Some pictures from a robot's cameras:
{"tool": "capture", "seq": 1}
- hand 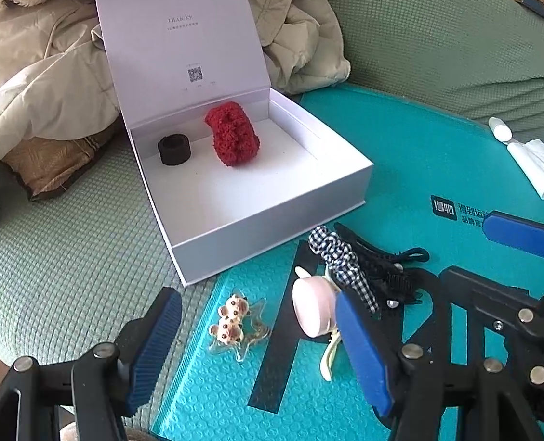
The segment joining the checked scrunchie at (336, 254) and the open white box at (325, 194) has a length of 66 millimetres.
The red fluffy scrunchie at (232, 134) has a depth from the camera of 342 millimetres.
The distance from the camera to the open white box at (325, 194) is 295 millimetres.
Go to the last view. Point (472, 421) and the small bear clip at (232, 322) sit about 183 millimetres from each other.
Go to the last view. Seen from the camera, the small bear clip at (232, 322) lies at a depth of 214 millimetres.
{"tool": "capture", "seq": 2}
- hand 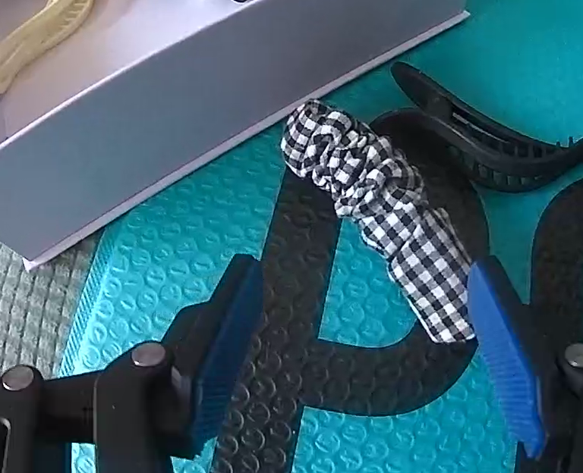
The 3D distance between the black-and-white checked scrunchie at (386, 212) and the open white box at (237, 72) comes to 68 millimetres.
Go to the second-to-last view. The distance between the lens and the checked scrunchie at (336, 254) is 261 millimetres.
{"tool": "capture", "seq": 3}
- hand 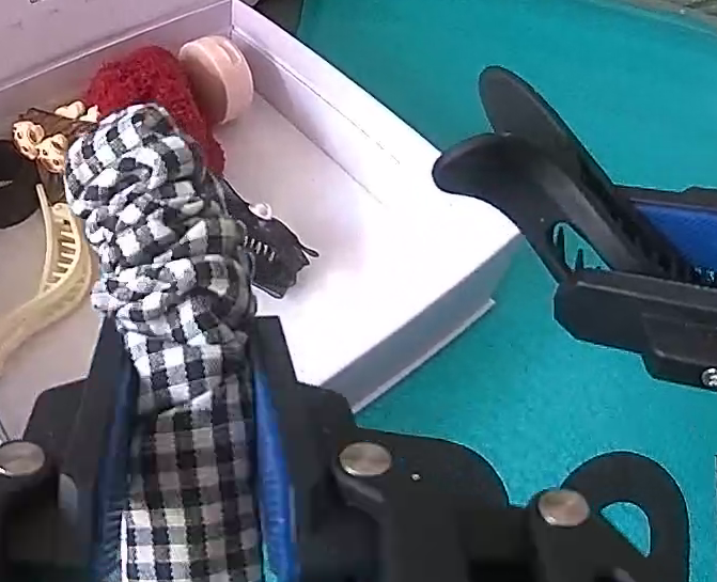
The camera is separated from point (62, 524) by 75 millimetres.
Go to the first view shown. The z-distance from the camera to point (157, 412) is 198 millimetres.
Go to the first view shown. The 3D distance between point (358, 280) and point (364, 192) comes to 121 millimetres.
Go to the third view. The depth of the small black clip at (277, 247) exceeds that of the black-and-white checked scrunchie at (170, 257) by 192 millimetres.
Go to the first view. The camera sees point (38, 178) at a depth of 339 millimetres.
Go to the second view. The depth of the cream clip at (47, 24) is 201 millimetres.
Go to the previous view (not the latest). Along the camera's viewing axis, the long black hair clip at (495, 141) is 154 millimetres out.
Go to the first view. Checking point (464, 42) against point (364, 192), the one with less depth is point (364, 192).
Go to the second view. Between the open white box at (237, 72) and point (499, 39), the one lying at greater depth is point (499, 39).
